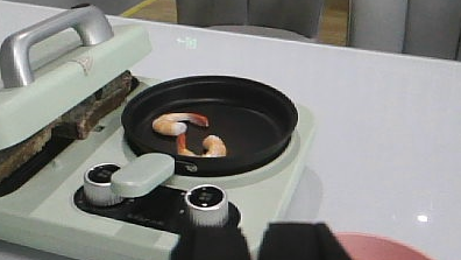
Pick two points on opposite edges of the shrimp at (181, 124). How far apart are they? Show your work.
Physical size: about 5.3 cm
Edges: (153, 124), (207, 124)
Size in pixels = 207 - 153 = 54 px
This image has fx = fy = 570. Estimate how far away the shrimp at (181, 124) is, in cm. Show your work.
Distance from the camera = focal length * physical size / size in pixels = 570 * 5.3 / 54 = 55.9 cm
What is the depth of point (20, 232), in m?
0.44
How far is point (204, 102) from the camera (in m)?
0.60
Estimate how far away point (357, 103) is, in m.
0.72
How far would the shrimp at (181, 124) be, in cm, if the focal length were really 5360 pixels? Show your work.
Distance from the camera = focal length * physical size / size in pixels = 5360 * 5.3 / 54 = 526.1 cm
